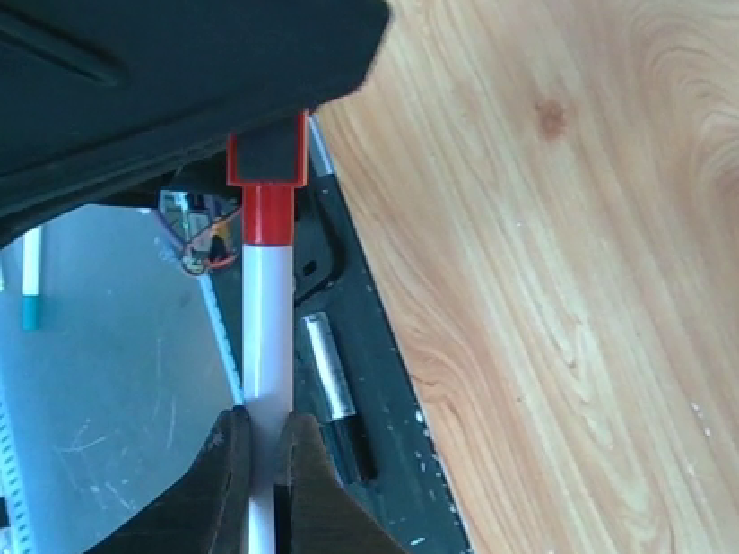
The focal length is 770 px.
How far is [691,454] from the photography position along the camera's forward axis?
0.283 m

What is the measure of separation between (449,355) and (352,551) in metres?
0.280

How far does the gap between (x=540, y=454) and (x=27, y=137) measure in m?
0.270

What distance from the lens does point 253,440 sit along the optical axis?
12.5cm

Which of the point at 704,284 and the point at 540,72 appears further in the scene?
the point at 540,72

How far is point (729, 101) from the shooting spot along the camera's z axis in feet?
0.920

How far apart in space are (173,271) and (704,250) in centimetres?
33.5

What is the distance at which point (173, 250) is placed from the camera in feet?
1.644

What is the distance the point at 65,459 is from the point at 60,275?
0.153 metres

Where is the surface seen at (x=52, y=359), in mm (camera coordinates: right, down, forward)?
(-268, 70, 629)

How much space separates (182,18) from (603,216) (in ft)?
0.784

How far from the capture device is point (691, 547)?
0.925 ft

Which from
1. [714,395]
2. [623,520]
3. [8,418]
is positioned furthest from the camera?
[8,418]

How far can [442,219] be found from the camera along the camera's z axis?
0.362m

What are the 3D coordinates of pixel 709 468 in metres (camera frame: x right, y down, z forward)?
(0.120, 0.068, 0.279)

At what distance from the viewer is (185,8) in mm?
99

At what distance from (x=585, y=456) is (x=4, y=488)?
59.3 centimetres

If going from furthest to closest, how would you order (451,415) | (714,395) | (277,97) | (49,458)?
(49,458) → (451,415) → (714,395) → (277,97)

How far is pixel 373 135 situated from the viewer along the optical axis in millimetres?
393

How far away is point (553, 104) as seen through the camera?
0.325 metres

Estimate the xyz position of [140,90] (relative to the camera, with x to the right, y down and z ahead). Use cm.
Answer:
(-3.0, -2.4, 10.0)

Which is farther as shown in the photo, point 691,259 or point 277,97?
point 691,259
